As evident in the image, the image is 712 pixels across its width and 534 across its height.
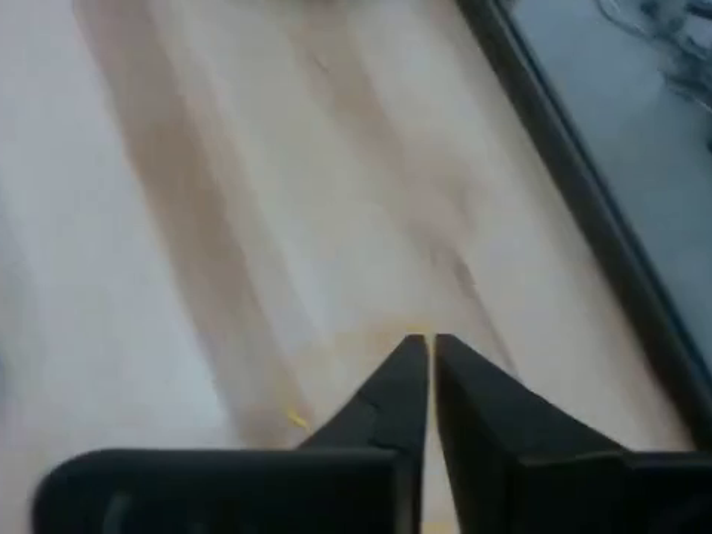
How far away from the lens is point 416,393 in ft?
0.24

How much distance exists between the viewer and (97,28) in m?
0.21

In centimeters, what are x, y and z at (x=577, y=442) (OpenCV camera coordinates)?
(2.8, 2.2, 5.9)

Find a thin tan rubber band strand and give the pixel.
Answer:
(298, 420)

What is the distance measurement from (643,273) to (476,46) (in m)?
0.17

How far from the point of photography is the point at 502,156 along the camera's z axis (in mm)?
280

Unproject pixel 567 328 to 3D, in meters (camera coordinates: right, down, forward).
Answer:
(0.115, 0.033, 0.254)

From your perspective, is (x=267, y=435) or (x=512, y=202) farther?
(x=512, y=202)

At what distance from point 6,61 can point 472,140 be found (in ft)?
0.71

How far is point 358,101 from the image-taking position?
250 millimetres

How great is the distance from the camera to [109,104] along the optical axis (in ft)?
0.65

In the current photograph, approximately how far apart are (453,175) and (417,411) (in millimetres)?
207

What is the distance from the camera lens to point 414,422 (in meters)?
0.07

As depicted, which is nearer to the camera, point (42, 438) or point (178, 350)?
point (42, 438)

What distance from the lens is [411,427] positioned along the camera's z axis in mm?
64

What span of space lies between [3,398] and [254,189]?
0.11 meters

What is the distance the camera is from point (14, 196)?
0.563 feet
